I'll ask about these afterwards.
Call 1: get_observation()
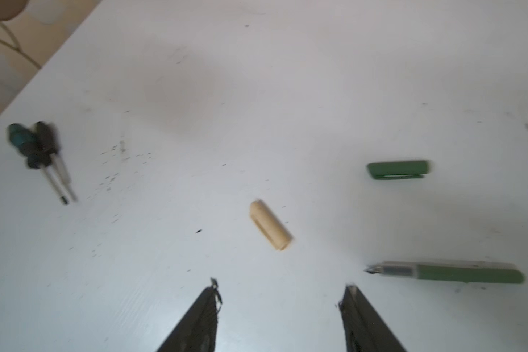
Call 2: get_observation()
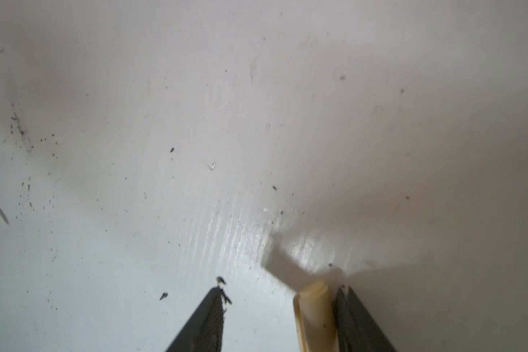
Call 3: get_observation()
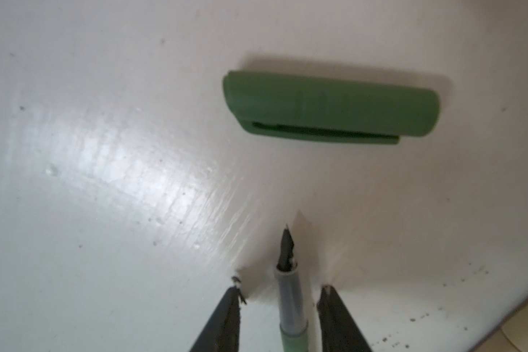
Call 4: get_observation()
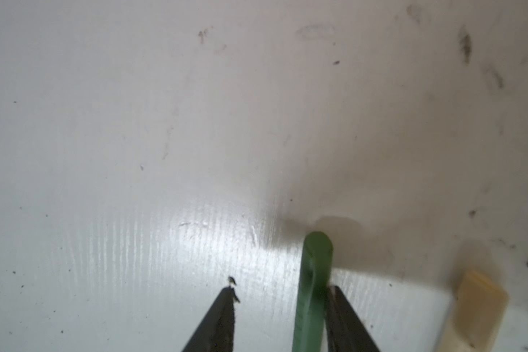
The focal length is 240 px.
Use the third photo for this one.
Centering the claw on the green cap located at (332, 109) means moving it 1.5 centimeters right and 6.9 centimeters up.
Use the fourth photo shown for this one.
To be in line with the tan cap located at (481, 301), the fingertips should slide 7.3 centimeters right.
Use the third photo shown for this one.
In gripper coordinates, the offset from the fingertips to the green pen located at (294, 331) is 0.7 centimeters right, 1.7 centimeters down and 0.1 centimeters back.
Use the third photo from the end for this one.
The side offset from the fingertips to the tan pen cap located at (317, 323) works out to 1.6 centimeters right.
